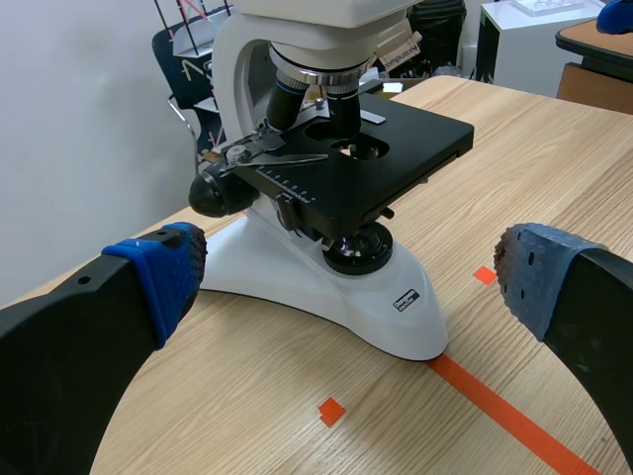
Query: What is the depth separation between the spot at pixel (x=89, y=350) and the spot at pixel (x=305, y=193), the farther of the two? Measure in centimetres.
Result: 17.2
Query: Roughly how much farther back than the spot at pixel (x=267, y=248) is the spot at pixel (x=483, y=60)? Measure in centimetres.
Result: 160.9
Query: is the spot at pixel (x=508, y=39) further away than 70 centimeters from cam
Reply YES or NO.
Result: YES
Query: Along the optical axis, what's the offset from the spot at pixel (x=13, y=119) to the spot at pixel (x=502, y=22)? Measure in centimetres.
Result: 84.6
